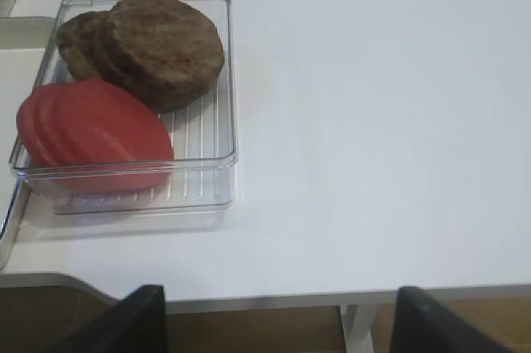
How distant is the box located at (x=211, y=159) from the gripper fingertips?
It measures 20.6 centimeters.
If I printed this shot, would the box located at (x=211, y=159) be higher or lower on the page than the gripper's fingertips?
In the shot, the box located at (x=211, y=159) appears higher than the gripper's fingertips.
